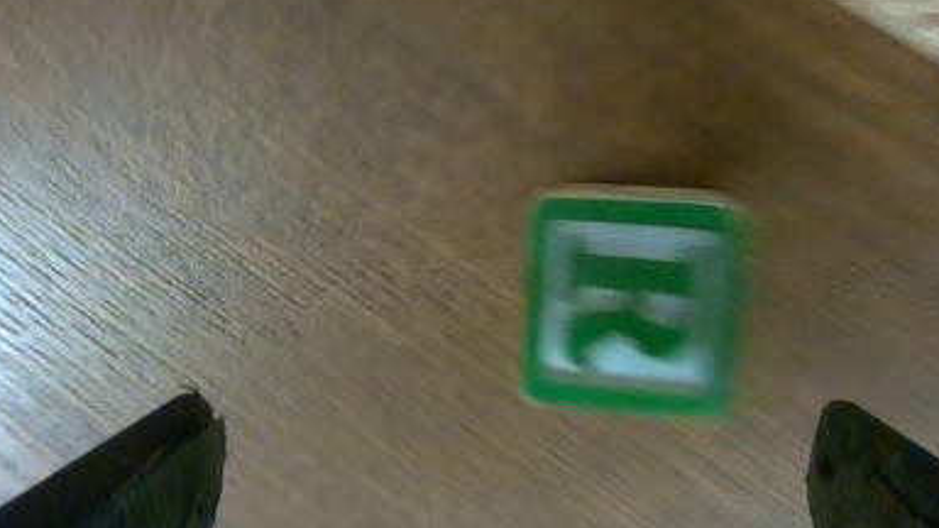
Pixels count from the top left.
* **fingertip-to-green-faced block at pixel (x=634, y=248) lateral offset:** right by 1.7 centimetres
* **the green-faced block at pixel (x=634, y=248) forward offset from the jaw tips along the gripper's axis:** 2.2 centimetres
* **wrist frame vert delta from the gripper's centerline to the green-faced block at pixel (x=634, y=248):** up by 1.3 centimetres
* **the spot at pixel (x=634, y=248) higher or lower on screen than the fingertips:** higher
